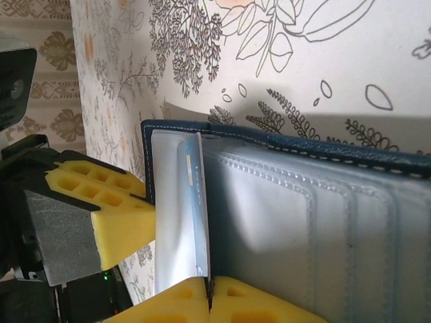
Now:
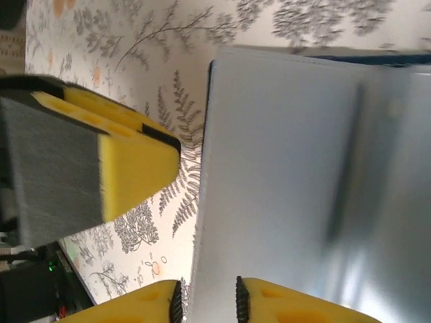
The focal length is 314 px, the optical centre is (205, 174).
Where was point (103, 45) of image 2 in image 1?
[108, 90]
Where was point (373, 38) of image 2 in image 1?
[216, 83]
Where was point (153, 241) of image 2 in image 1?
[150, 258]
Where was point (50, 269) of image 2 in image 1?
[106, 278]
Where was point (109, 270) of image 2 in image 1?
[136, 281]
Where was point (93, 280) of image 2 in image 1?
[131, 288]
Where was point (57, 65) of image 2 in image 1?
[93, 106]
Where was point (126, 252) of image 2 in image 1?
[141, 266]
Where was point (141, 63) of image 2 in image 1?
[125, 105]
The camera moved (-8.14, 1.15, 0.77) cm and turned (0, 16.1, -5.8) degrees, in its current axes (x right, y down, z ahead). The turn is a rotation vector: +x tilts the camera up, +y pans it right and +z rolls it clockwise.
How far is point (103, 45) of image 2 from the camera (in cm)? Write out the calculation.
Match in image 1: (108, 90)
Lens distortion: small
With the camera's turn undone = (108, 90) rotated by (0, -16.1, 5.8) degrees = (10, 63)
Shift in x = 10 − 103 = -93 px
Pixels from centre = 10 − 205 = -195 px
Depth = (focal length × move right − pixels from centre × move ahead) / shift = (314 × (-8.14) − (-195) × 0.77) / (-93) = (-2555.96 − (-150.15)) / (-93) = -2405.81 / (-93) = 25.9 cm
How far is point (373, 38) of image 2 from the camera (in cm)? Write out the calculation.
Match in image 1: (216, 83)
Lens distortion: small
With the camera's turn undone = (216, 83) rotated by (0, -16.1, 5.8) degrees = (136, 78)
Shift in x = 136 − 373 = -237 px
Pixels from centre = 136 − 205 = -69 px
Depth = (focal length × move right − pixels from centre × move ahead) / shift = (314 × (-8.14) − (-69) × 0.77) / (-237) = (-2555.96 − (-53.13)) / (-237) = -2502.83 / (-237) = 10.6 cm
